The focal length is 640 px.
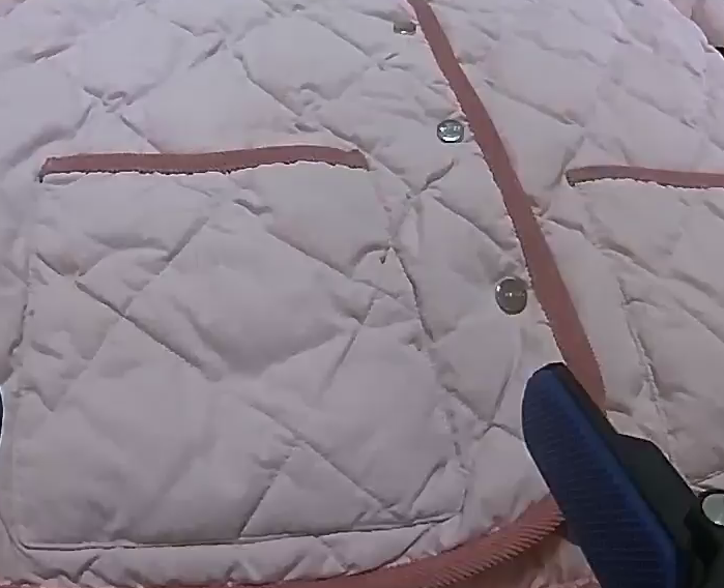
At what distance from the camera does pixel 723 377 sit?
9.43 inches

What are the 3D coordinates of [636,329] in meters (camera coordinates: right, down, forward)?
(0.116, 0.018, 0.252)

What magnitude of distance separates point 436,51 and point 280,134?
133 mm

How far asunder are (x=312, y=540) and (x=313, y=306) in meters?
0.085

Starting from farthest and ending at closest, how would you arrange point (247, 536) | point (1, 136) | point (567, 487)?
point (1, 136) → point (247, 536) → point (567, 487)

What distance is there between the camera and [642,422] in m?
0.230

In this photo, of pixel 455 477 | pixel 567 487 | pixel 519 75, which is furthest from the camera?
pixel 519 75

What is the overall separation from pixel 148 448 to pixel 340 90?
209 millimetres

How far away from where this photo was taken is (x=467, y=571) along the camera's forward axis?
0.653 ft

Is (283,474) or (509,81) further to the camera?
(509,81)

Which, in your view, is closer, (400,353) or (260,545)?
(260,545)

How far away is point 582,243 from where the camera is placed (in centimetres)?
28.1

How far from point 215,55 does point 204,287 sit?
0.160m

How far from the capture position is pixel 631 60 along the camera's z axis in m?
0.395

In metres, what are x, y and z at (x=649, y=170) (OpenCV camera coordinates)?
(0.159, -0.061, 0.319)

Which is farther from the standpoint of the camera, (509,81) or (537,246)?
(509,81)

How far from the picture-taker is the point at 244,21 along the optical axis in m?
0.348

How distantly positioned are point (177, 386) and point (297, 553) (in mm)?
69

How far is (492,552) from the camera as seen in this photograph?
0.666 feet

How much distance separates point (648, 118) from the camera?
0.353m

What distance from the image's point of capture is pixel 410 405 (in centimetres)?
22.4

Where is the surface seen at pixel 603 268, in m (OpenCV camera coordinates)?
(0.108, -0.008, 0.272)

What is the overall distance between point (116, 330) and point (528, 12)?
0.357 m
